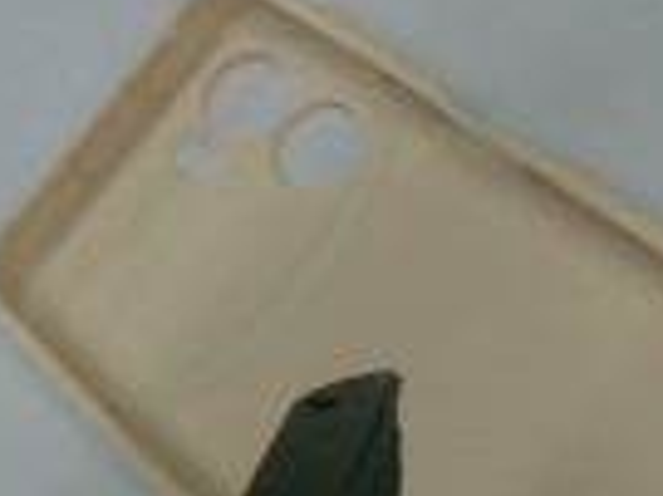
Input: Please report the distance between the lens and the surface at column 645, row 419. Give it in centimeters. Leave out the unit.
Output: 15.7
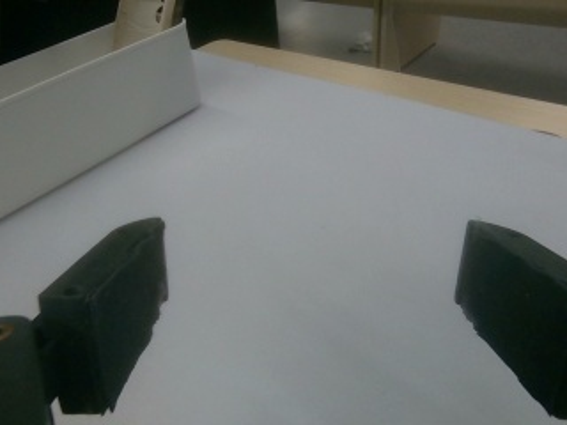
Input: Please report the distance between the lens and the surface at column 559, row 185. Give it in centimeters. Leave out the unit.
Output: 29.4
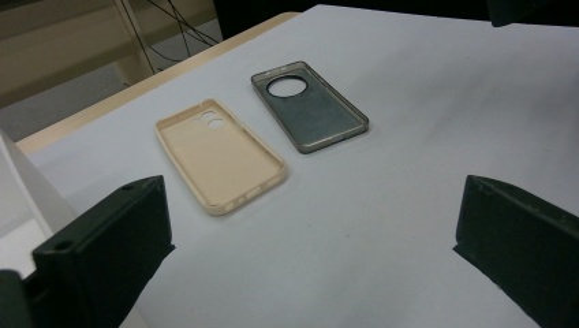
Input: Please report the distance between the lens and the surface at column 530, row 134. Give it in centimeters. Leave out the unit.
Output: 27.1
